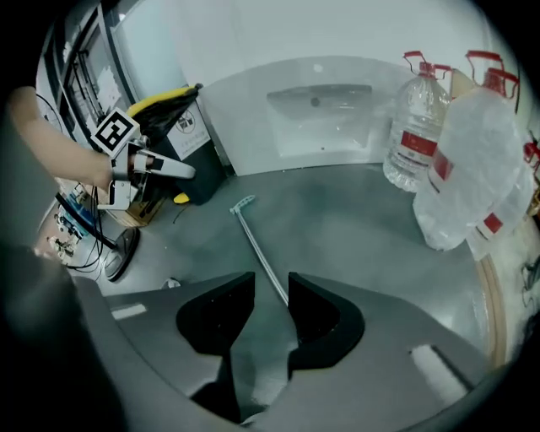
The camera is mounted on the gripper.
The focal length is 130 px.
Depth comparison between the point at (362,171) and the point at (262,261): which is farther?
Comparing the point at (262,261) and the point at (362,171), the more distant object is the point at (362,171).
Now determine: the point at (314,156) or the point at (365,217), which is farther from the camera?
In terms of distance to the camera, between the point at (314,156) and the point at (365,217) the larger belongs to the point at (314,156).
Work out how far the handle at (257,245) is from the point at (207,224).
Taking depth into account, the handle at (257,245) and the point at (207,224) are 11.0 in apart.
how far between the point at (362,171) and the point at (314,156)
Between the point at (362,171) and the point at (314,156), the distance is 10.0 in.
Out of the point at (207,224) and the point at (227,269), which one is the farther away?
As for the point at (207,224) and the point at (227,269), the farther away is the point at (207,224).
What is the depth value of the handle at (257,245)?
The distance between the lens and the handle at (257,245) is 15.9 in.
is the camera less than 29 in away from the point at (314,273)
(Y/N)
Y.
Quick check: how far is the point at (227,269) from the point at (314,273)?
Measured in 3D, the distance from the point at (227,269) to the point at (314,273) is 10.5 in.
